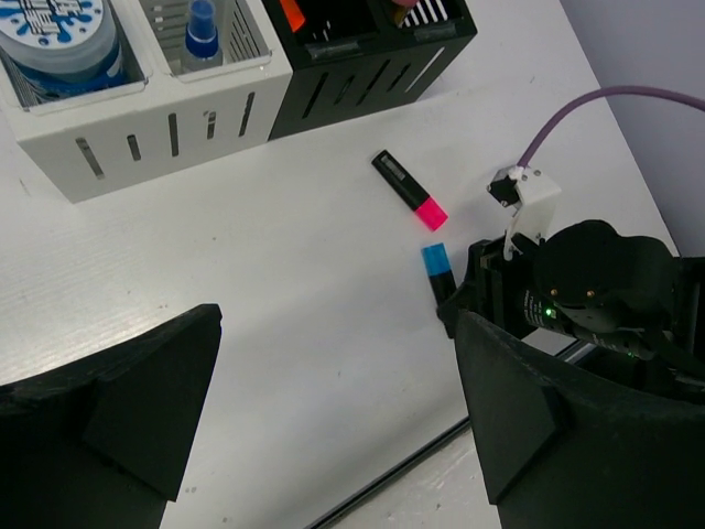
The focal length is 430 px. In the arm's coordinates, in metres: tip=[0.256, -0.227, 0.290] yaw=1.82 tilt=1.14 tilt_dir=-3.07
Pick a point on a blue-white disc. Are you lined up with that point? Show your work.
Blue-white disc: pixel (56, 39)
Spot straight below the gripper: (240, 348)
Offset right in the image ≈ -0.131 m
Offset up in the image ≈ 0.159 m
Image right, in the arm's axes = (cos(yaw), sin(yaw)) = (cos(1.82), sin(1.82)) = (-0.247, 0.969)
Image up, in the arm's axes = (-sin(yaw), cos(yaw)) = (-0.969, -0.247)
Move = offset right × image right + offset up × image up = -0.131 × (-0.247, 0.969) + 0.159 × (-0.969, -0.247) = (-0.122, -0.166) m
Goal = tip + move = (0.256, -0.227) + (-0.122, -0.166) = (0.134, -0.393) m
Distance to move = √((-0.122)² + (-0.166)²) = 0.206 m
Lined up (within 0.02 m)? 0.206 ≥ 0.02, so no
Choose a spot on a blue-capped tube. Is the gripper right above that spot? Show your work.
Blue-capped tube: pixel (201, 29)
Spot straight below the gripper: (240, 348)
Offset right in the image ≈ -0.058 m
Offset up in the image ≈ 0.207 m
Image right, in the arm's axes = (cos(yaw), sin(yaw)) = (cos(1.82), sin(1.82)) = (-0.247, 0.969)
Image up, in the arm's axes = (-sin(yaw), cos(yaw)) = (-0.969, -0.247)
Move = offset right × image right + offset up × image up = -0.058 × (-0.247, 0.969) + 0.207 × (-0.969, -0.247) = (-0.186, -0.107) m
Goal = tip + move = (0.256, -0.227) + (-0.186, -0.107) = (0.070, -0.334) m
Distance to move = √((-0.186)² + (-0.107)²) = 0.215 m
Lined up (within 0.02 m)? 0.215 ≥ 0.02, so no
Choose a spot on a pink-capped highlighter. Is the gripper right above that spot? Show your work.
Pink-capped highlighter: pixel (411, 191)
Spot straight below the gripper: (240, 348)
Offset right in the image ≈ 0.169 m
Offset up in the image ≈ 0.174 m
Image right, in the arm's axes = (cos(yaw), sin(yaw)) = (cos(1.82), sin(1.82)) = (-0.247, 0.969)
Image up, in the arm's axes = (-sin(yaw), cos(yaw)) = (-0.969, -0.247)
Move = offset right × image right + offset up × image up = 0.169 × (-0.247, 0.969) + 0.174 × (-0.969, -0.247) = (-0.210, 0.121) m
Goal = tip + move = (0.256, -0.227) + (-0.210, 0.121) = (0.046, -0.106) m
Distance to move = √((-0.210)² + 0.121²) = 0.242 m
Lined up (within 0.02 m)? 0.242 ≥ 0.02, so no
